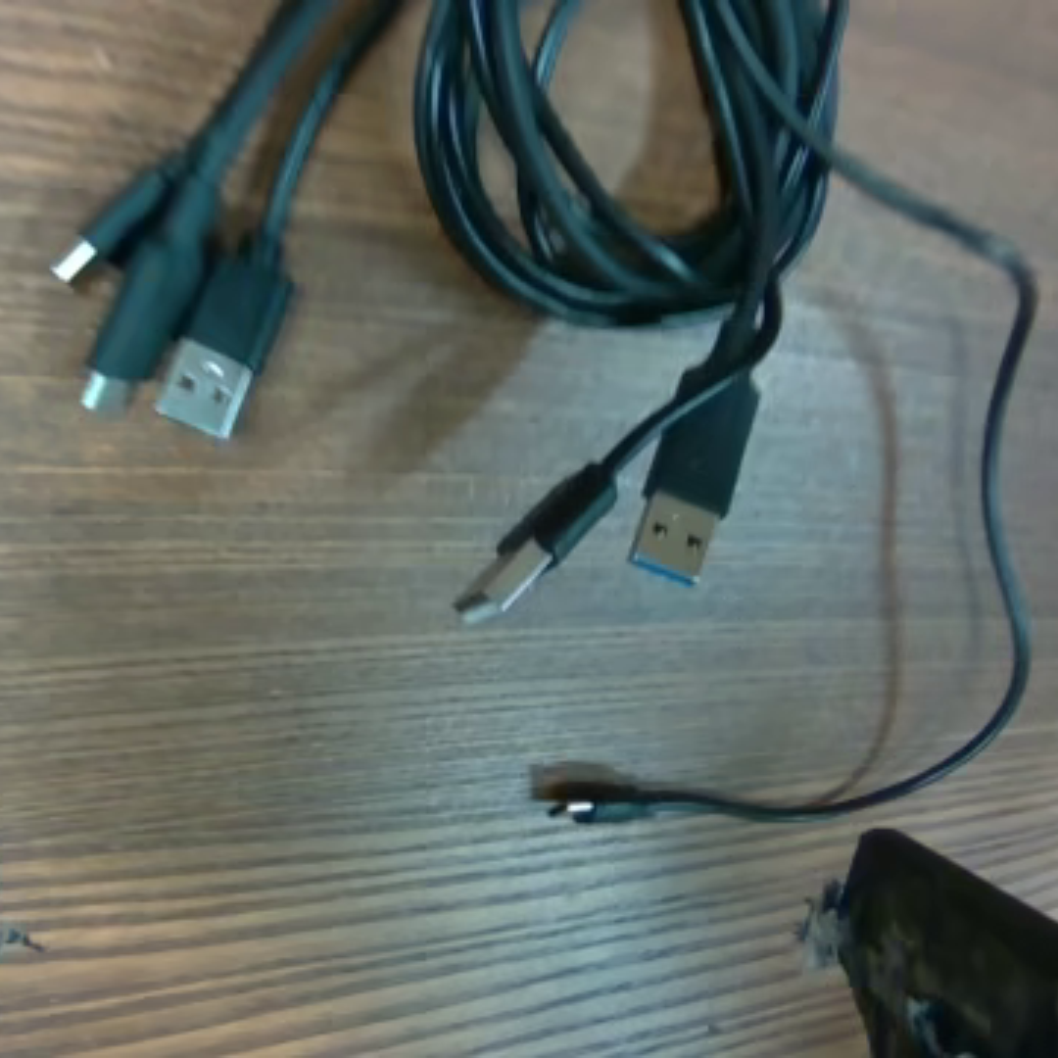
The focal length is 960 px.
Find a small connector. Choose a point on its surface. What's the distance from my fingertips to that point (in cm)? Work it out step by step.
Where the fingertips would meet: pixel (418, 869), depth ≈ 9.5 cm
Small connector: pixel (233, 324), depth ≈ 15.4 cm
Forward = object depth − fingertip depth = 15.4 − 9.5 = 5.9 cm
Right of the fingertips ≈ -3.1 cm
Down from the fingertips ≈ -6.7 cm
Distance = √(forward² + right² + down²) = √(5.9² + (-3.1)² + (-6.7)²) = 9.5 cm
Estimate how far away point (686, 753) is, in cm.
23.6
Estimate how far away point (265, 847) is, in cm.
19.6
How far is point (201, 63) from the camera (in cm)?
15.2
